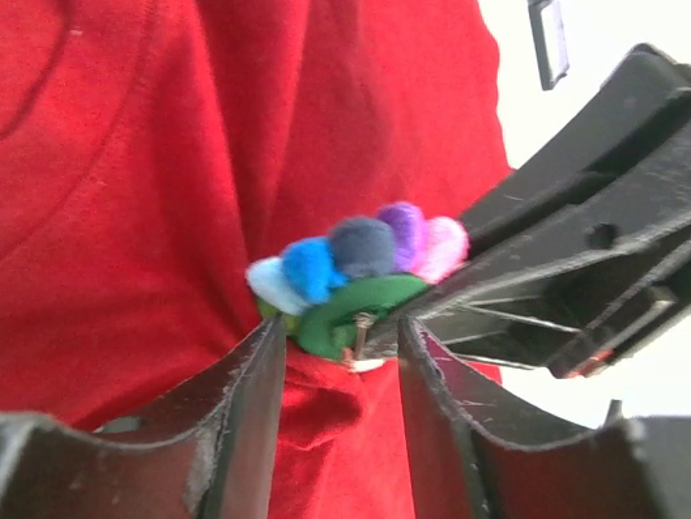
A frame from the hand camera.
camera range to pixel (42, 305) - 11.6 centimeters
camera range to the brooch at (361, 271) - 13.3 centimeters
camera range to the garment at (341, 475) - 20.6 centimeters
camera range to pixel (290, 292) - 13.7 centimeters
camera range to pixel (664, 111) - 14.3 centimeters
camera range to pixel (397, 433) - 24.3 centimeters
